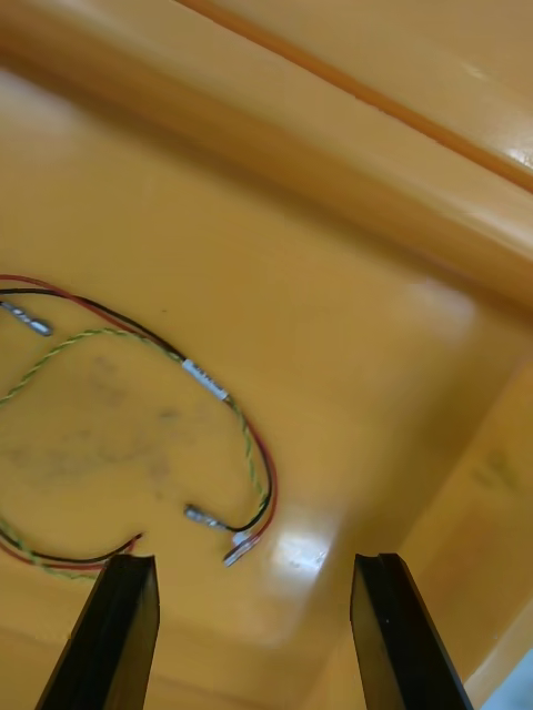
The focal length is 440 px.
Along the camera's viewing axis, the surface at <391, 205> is 131 mm out.
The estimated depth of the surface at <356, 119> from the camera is 107 mm.
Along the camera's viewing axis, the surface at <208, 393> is 198 mm out.
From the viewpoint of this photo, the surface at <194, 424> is 203 mm away.
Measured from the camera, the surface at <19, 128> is 162 mm away.
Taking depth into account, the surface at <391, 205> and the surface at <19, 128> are 139 mm apart.
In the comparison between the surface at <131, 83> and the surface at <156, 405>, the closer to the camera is the surface at <131, 83>.
